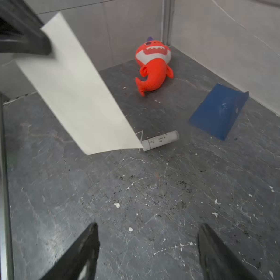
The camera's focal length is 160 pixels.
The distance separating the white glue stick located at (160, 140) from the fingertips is 0.301 m.
